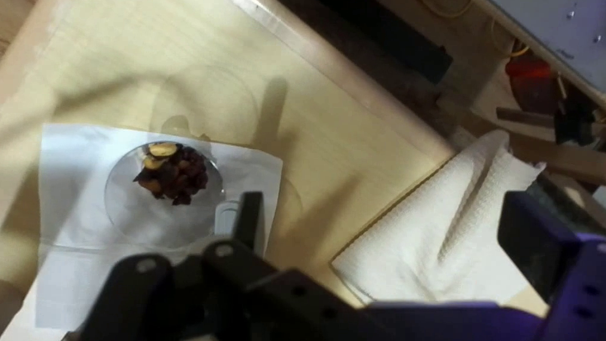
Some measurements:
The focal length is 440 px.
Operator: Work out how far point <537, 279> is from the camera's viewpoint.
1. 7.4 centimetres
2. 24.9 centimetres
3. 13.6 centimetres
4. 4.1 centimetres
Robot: 3.
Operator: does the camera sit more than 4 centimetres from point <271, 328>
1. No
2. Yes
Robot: 2.
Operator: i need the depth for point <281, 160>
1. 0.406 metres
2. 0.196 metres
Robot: 1.
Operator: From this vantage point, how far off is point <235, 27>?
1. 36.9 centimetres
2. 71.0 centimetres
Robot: 1.
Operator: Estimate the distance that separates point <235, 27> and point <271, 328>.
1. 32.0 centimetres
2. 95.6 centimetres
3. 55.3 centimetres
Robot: 1.
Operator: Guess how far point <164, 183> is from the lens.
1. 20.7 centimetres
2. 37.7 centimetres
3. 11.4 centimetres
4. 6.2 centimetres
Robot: 2.
